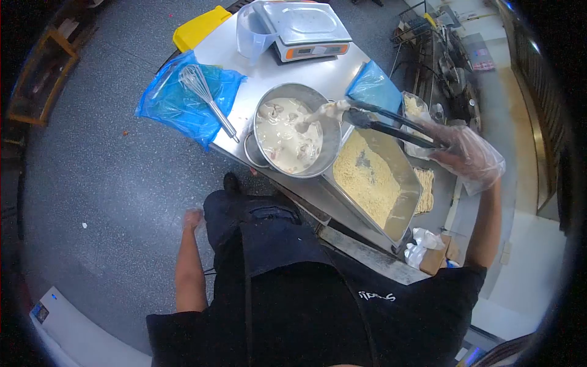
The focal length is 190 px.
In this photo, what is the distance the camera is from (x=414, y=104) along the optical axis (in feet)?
2.490

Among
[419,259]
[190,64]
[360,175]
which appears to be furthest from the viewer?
[419,259]

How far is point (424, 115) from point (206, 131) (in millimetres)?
1046

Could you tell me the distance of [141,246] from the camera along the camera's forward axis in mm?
1002

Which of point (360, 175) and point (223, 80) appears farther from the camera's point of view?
point (360, 175)

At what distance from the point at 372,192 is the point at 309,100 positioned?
1.556 ft

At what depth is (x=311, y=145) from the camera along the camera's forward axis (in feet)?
1.891

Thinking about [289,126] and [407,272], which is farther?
[407,272]

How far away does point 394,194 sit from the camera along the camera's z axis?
2.601 feet

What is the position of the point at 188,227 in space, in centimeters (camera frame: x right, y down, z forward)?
(-31.7, 13.5, 55.0)

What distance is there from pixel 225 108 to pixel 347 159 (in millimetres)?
477

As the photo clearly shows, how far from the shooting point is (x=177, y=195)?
1159 millimetres

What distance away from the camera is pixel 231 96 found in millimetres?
524

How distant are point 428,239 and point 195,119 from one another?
120.1 centimetres

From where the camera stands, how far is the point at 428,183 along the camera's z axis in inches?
33.59

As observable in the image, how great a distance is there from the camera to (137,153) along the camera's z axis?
38.61 inches

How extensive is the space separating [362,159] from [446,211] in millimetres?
1098

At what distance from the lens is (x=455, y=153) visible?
0.613ft

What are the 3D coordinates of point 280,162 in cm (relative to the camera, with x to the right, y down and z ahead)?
(-1.2, -7.1, 55.4)

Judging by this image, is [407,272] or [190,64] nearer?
[190,64]

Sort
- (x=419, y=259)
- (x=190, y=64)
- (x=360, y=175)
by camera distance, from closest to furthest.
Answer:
(x=190, y=64) → (x=360, y=175) → (x=419, y=259)

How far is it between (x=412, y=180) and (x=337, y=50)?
63.4 cm

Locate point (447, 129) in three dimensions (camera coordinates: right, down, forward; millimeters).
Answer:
(243, -85, 193)
